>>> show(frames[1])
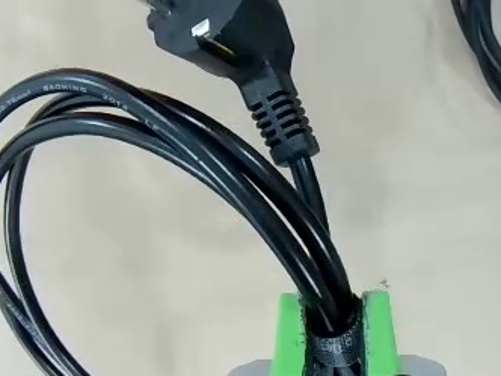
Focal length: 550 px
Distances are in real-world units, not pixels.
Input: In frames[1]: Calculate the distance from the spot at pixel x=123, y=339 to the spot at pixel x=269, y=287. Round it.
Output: ~11cm
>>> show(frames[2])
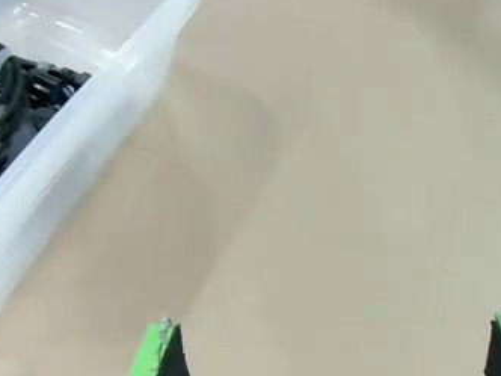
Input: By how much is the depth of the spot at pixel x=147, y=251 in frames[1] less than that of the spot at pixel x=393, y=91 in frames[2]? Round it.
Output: 16cm
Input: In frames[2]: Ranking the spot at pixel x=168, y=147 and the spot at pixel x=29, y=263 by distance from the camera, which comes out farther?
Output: the spot at pixel x=168, y=147
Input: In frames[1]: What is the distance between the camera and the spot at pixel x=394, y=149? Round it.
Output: ~30cm
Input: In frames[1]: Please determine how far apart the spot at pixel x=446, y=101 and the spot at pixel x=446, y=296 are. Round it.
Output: ~12cm
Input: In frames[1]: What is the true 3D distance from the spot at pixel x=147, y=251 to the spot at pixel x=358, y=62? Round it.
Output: ~17cm
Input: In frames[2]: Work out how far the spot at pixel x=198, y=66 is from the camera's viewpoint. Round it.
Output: ~47cm
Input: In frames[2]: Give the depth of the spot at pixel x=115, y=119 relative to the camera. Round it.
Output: ~37cm
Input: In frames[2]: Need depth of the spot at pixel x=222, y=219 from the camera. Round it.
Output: ~39cm
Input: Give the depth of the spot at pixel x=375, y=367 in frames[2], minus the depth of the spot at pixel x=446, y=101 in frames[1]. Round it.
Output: 5cm
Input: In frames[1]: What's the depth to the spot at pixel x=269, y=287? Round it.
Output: ~33cm
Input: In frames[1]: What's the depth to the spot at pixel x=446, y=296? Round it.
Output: ~31cm
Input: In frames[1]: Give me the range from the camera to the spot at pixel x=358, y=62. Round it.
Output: ~29cm
